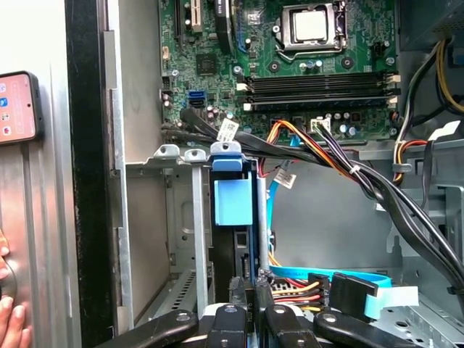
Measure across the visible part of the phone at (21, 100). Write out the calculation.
Real span ≈ 7.9 cm
Endpoints: (21, 71), (21, 141)
Span in the image = 141 − 71 = 70 px
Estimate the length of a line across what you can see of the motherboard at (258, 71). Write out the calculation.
Real span ≈ 24.3 cm
Endpoints: (162, 71), (396, 71)
Span in the image = 396 − 162 = 234 px
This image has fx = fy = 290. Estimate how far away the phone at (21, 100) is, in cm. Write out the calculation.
Depth = focal length × real span / span in the image = 290 × 7.9 / 70 = 32.7 cm
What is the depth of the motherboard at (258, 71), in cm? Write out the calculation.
Depth = focal length × real span / span in the image = 290 × 24.3 / 234 = 30.1 cm
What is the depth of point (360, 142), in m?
0.30
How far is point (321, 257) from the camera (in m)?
0.32
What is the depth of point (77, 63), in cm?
15.0
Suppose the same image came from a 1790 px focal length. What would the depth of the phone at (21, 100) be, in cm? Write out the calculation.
Depth = focal length × real span / span in the image = 1790 × 7.9 / 70 = 202.0 cm
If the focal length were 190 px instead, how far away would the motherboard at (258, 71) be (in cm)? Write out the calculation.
Depth = focal length × real span / span in the image = 190 × 24.3 / 234 = 19.7 cm
